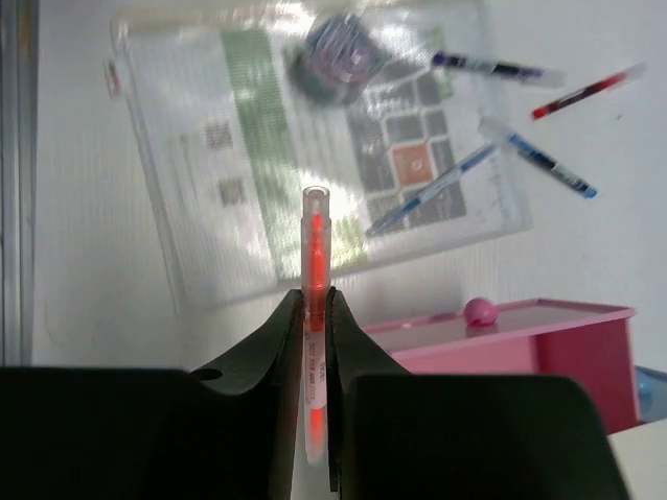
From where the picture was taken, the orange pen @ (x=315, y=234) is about 13 centimetres away.
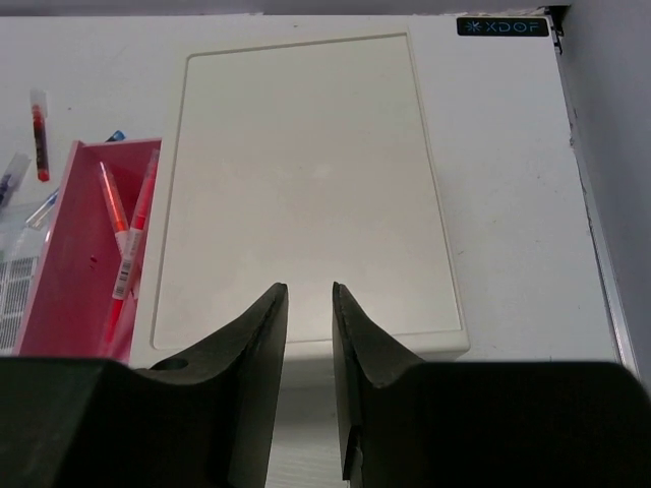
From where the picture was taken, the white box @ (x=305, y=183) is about 24 centimetres away.
